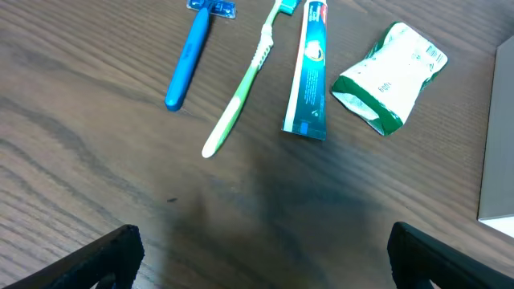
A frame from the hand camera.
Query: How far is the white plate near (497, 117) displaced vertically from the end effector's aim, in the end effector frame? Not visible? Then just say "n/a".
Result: n/a
Query: Report the horizontal and vertical correction that brings the gripper in line with the razor near (190, 55). Not visible? Then just say "n/a".
Result: left: 51 mm / up: 46 mm
